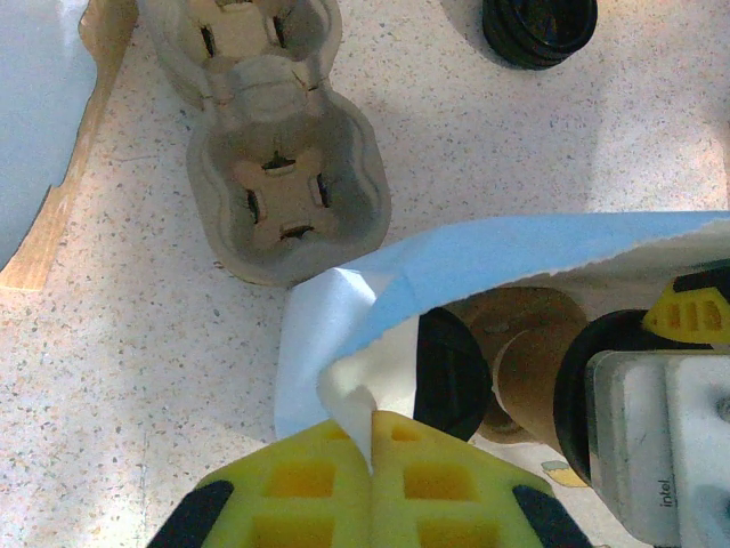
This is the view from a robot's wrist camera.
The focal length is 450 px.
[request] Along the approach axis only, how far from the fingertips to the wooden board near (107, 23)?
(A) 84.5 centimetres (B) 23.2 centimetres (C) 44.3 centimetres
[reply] (B)
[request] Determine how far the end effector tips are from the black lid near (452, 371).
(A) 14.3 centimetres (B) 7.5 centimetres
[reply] (A)
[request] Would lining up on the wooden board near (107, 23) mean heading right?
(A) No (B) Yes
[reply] (A)
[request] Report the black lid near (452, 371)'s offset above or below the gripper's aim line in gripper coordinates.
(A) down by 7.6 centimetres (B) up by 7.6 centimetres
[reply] (A)
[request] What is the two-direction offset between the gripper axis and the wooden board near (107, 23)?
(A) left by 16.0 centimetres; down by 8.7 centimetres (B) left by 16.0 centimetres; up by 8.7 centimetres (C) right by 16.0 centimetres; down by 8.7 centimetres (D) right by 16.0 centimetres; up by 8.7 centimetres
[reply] (B)
